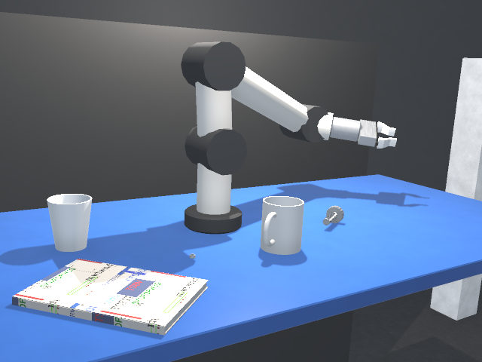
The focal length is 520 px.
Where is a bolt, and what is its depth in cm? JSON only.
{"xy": [334, 215], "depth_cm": 115.6}
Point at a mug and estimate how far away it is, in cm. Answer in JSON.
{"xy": [282, 225], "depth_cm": 95.7}
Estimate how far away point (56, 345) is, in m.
0.629
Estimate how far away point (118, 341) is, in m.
0.645
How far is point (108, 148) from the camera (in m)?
1.321
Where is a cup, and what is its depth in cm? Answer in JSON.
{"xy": [70, 220], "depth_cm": 91.6}
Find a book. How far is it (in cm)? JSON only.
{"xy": [114, 295], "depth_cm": 74.3}
